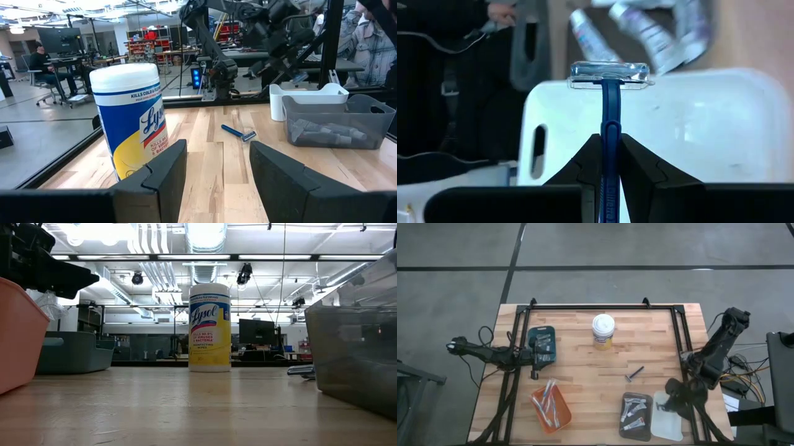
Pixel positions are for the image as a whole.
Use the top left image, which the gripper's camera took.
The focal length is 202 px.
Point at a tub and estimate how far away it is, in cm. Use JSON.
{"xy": [133, 118], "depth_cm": 28.1}
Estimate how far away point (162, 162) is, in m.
0.078
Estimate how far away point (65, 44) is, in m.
3.068
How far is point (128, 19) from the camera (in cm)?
366.3
